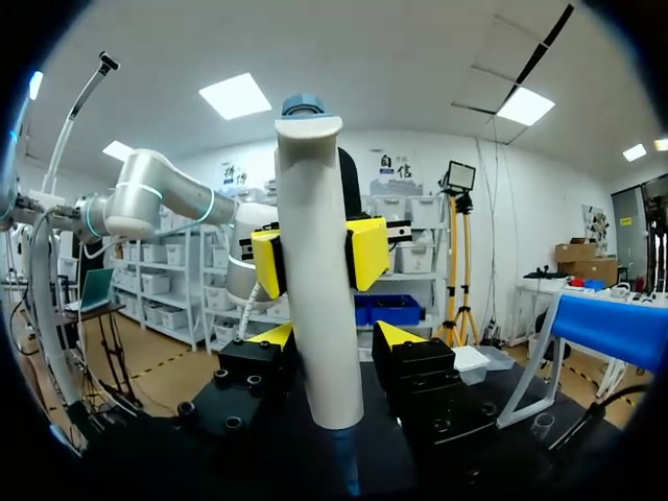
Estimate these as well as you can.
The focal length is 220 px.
The depth at the point at (412, 200) is 1.79m.
Measured from the camera, the closer of the point at (305, 70) and the point at (418, 138) is the point at (305, 70).
The camera's distance to the point at (403, 118) comes out to 2.13m.
The point at (483, 230) appears at a camera distance of 2.17m.
The estimated depth of the point at (432, 205) from the camera is 1.74m.
